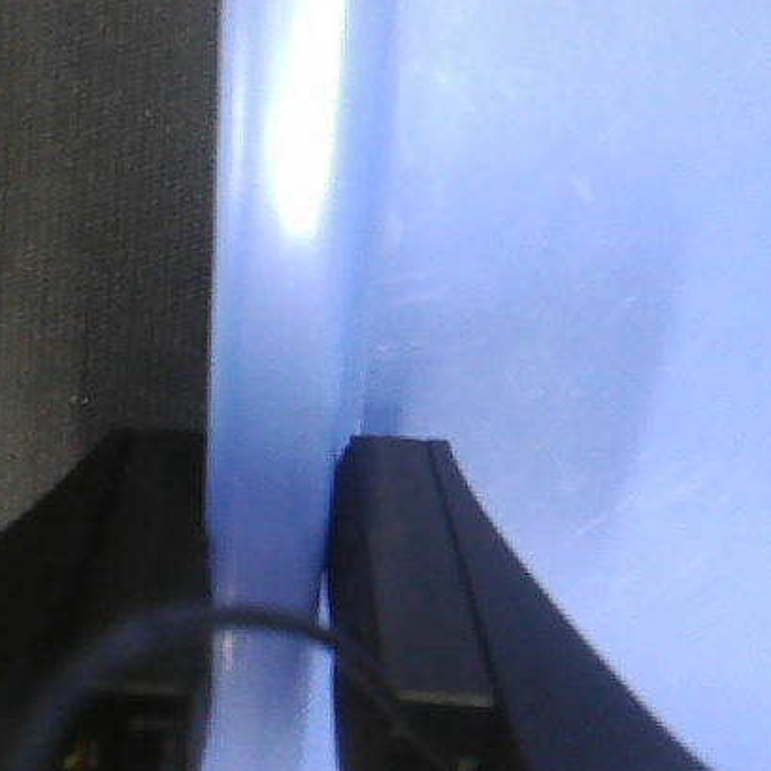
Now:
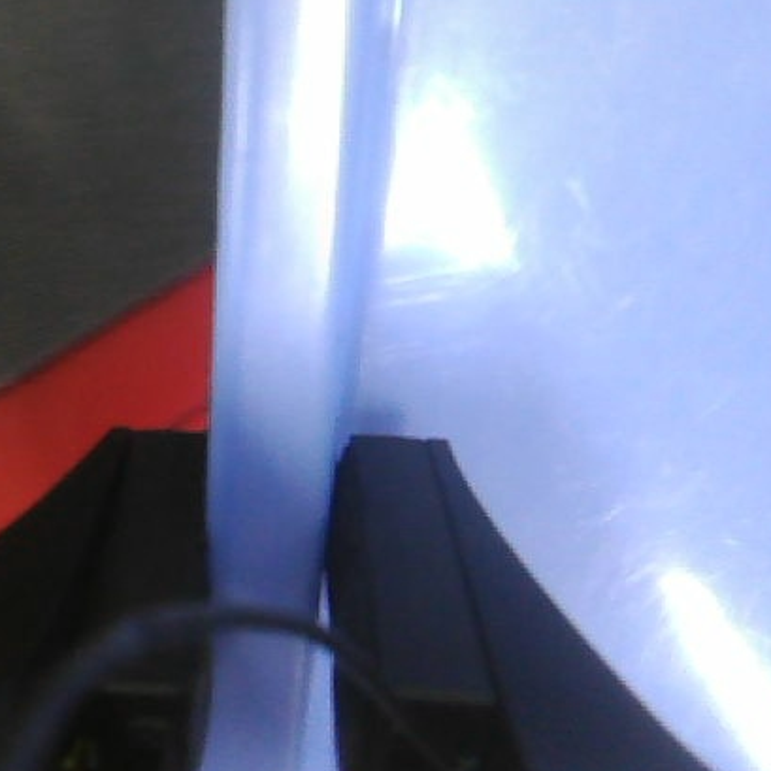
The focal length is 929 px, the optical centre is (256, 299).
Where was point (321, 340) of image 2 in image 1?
[319, 342]
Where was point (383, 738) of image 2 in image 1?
on the gripper
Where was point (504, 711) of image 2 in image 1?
on the gripper
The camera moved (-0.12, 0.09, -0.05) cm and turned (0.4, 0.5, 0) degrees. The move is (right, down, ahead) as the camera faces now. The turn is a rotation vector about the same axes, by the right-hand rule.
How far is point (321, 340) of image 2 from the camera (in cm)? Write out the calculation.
Same point in image 1: (319, 342)
Lens distortion: small
With the camera's turn undone = (319, 342) rotated by (-0.4, -0.5, 0) degrees = (311, 348)
Parallax in x = 311 − 321 = -10 px
Pixels from centre = 311 − 256 = 55 px
Depth = (focal length × move right − pixels from centre × move ahead) / parallax = (929 × (-0.12) − 55 × (-0.05)) / (-10) = (-111.48 − (-2.75)) / (-10) = -108.73 / (-10) = 10.9 cm
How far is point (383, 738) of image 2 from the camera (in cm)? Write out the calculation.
Same point in image 1: it moves with the camera, so can't triangulate
Estimated depth ≈ 7.4 cm
